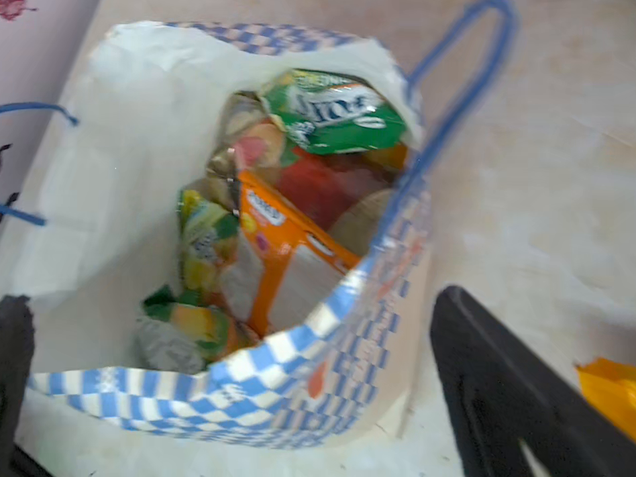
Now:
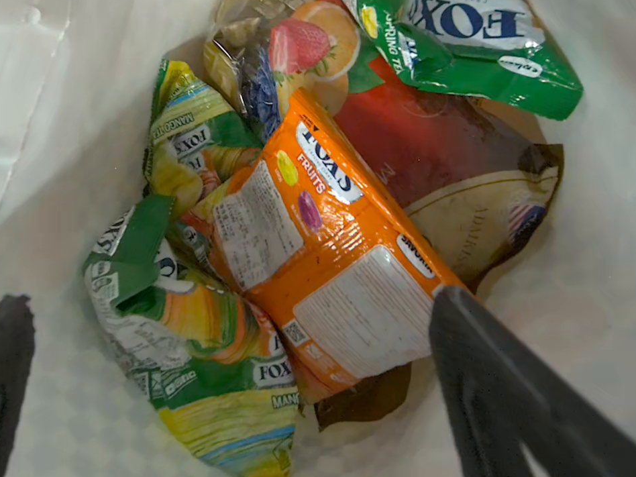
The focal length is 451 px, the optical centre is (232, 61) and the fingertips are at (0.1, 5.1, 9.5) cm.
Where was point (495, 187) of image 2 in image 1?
[380, 200]
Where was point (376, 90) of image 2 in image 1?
[297, 163]
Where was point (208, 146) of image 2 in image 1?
[215, 241]
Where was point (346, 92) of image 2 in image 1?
[279, 168]
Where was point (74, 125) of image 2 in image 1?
[122, 226]
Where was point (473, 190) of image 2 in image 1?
[366, 205]
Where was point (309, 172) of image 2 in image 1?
[257, 217]
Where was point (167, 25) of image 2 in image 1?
[178, 168]
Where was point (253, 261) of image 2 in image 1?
[246, 302]
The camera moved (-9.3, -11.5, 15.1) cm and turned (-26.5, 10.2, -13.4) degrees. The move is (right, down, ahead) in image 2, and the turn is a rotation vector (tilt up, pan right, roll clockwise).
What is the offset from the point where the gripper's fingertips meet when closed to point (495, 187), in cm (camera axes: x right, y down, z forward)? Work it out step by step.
Match in image 1: (380, 200)
Lens distortion: small
Corrected for the turn = (380, 200) rotated by (26.5, -10.2, 13.4) degrees = (281, 6)
Parallax in x = 281 - 495 = -214 px
Pixels from centre = 281 - 232 = 49 px
Depth = (focal length * move right - pixels from centre * move ahead) / parallax = (451 * (-9.3) - 49 * 15.1) / (-214) = (-4194.3 - 739.9) / (-214) = -4934.2 / (-214) = 23.1 cm
Right of the camera ≈ 13.5 cm
Down from the camera ≈ 6.0 cm
From the fingertips = (right, down, depth) - fingertips = (13.5, 6.0, 23.1) - (0.1, 5.1, 9.5) = (13.4, 0.9, 13.6) cm
If I closed now, would that point be between the fingertips? no
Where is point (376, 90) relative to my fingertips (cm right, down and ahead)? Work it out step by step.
Match in image 1: (297, 163)
Lens distortion: small
Corrected for the turn = (297, 163) rotated by (26.5, -10.2, 13.4) degrees = (215, -45)
Parallax in x = 215 - 376 = -161 px
Pixels from centre = 215 - 232 = -17 px
Depth = (focal length * move right - pixels from centre * move ahead) / parallax = (451 * (-9.3) - (-17) * 15.1) / (-161) = (-4194.3 - (-256.7)) / (-161) = -3937.6 / (-161) = 24.5 cm
Right of the camera ≈ 7.8 cm
Down from the camera ≈ 1.4 cm
From the fingertips = (right, down, depth) - fingertips = (7.8, 1.4, 24.5) - (0.1, 5.1, 9.5) = (7.7, -3.7, 15.0) cm
If I closed now, would that point be between the fingertips? no
